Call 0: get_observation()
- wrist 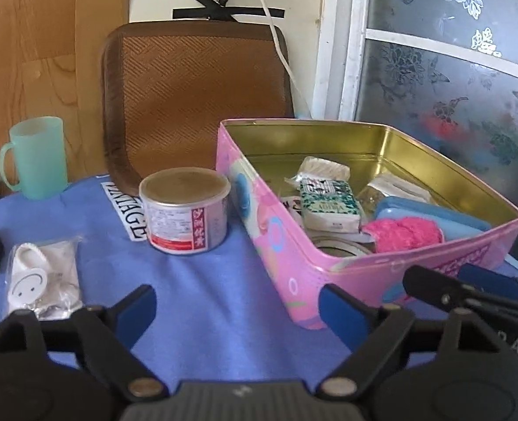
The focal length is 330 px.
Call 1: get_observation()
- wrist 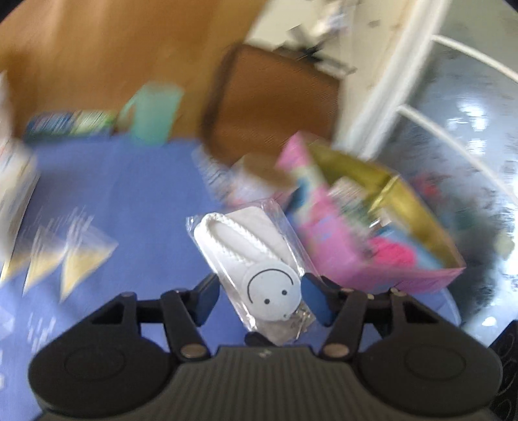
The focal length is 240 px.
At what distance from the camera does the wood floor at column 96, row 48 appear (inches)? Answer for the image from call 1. 10.9 inches
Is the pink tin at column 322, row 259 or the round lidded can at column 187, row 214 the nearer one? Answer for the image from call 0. the pink tin
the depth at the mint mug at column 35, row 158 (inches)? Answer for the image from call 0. 13.6 inches
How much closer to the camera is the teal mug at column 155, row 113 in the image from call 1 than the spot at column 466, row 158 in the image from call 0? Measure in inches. 5.9 inches
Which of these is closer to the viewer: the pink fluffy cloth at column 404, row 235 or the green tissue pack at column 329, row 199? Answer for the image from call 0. the pink fluffy cloth
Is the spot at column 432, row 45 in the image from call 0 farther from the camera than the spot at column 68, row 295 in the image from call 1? yes
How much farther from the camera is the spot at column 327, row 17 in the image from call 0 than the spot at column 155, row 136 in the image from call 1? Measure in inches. 8.8 inches
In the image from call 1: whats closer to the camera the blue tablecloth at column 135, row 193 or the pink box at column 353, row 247 the pink box
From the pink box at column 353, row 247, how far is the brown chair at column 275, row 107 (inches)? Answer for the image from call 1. 15.5 inches
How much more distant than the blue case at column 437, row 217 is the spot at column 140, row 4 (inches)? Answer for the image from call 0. 5.0 inches
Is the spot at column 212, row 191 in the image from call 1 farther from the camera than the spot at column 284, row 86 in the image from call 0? no
